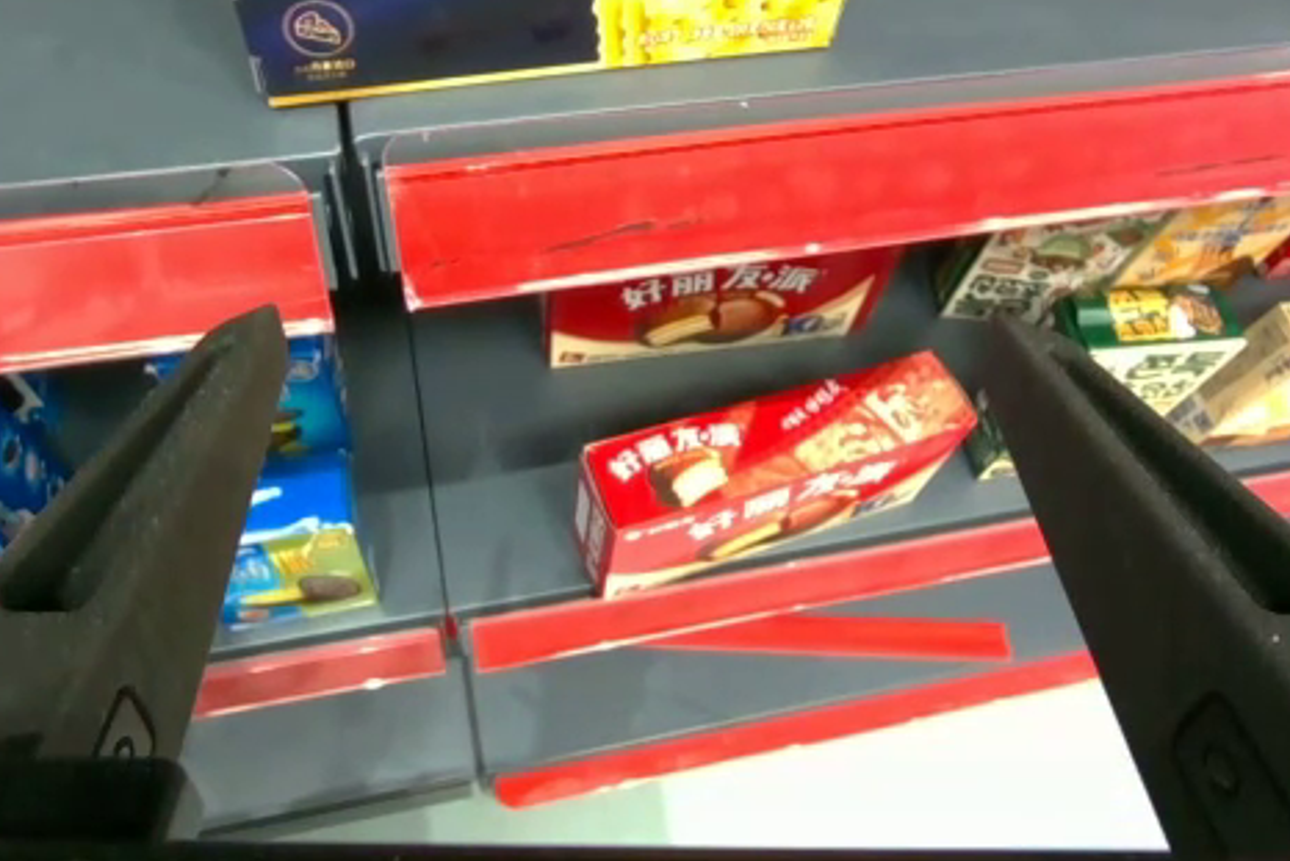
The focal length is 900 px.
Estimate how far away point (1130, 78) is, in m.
0.263
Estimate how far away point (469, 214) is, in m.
0.243
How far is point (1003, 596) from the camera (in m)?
0.933
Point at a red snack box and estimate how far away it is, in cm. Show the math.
Pixel: (729, 480)
Edge pixels: (577, 527), (975, 417)
Span in the image = √((975 − 577)² + (527 − 417)²) = 413 px
Real span ≈ 24.9 cm
Distance = focal length × real span ÷ span in the image = 900 × 24.9 ÷ 413 = 54.3 cm
